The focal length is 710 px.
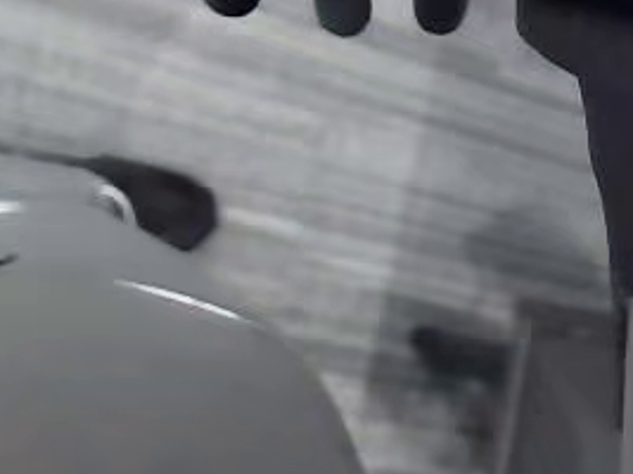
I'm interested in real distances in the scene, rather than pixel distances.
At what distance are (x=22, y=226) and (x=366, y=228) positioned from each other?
0.435 meters

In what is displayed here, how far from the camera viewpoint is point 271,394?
13.2 centimetres

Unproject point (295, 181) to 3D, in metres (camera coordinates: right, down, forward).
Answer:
(-0.016, -0.050, 0.620)

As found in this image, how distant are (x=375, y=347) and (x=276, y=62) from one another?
265 mm

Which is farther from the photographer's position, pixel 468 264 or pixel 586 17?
pixel 468 264

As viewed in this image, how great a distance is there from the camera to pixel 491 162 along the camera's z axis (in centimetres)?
66.8

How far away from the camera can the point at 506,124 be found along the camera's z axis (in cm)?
67.1

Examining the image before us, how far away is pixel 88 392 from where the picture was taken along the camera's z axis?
115mm

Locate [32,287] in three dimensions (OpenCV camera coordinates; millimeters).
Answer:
(-54, 9, 147)

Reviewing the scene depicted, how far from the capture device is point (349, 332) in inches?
25.06

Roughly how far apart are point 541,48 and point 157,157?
0.548 metres

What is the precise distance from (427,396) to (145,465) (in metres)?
0.580

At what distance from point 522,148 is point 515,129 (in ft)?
0.066

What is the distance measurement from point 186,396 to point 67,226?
0.433 feet

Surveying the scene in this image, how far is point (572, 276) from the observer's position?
697 millimetres

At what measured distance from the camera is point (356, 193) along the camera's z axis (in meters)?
0.635

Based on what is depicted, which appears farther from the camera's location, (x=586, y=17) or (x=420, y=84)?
(x=420, y=84)

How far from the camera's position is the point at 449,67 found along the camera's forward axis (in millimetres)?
655

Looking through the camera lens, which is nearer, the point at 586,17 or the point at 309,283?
the point at 586,17

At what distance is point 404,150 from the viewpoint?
64.6 cm

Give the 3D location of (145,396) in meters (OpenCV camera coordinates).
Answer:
(-0.025, 0.024, 0.116)
